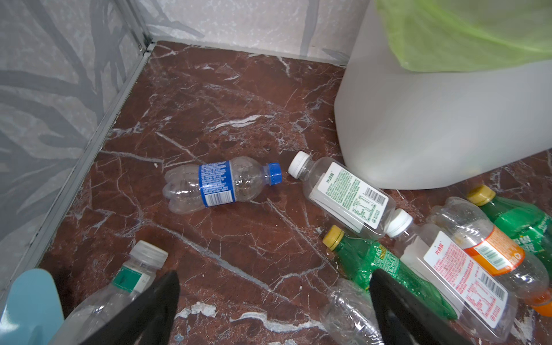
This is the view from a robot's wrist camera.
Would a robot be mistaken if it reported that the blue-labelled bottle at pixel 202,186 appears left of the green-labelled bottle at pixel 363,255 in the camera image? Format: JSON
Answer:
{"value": "no"}
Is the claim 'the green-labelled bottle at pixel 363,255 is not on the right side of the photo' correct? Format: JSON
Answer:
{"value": "no"}
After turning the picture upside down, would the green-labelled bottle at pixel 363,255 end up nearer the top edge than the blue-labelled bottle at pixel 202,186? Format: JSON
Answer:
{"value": "yes"}
